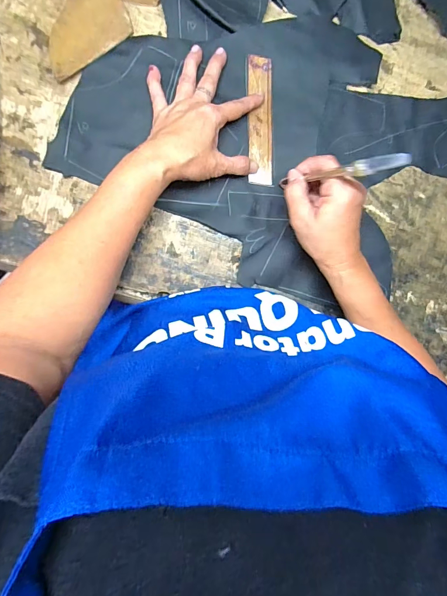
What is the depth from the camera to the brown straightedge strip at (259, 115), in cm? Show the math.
Edges: (259, 56), (261, 185)
True size parallel to the image plane ≈ 14.0 cm
Size in pixels = √((261 - 259)² + (185 - 56)²) = 129 px
Focal length ≈ 350 px
Depth = focal length × true size / size in pixels = 350 × 14.0 / 129 = 38.0 cm
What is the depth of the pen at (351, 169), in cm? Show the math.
Edges: (307, 182), (411, 156)
True size parallel to the image plane ≈ 9.4 cm
Size in pixels = √((411 - 307)² + (182 - 156)²) = 107 px
Depth = focal length × true size / size in pixels = 350 × 9.4 / 107 = 30.7 cm
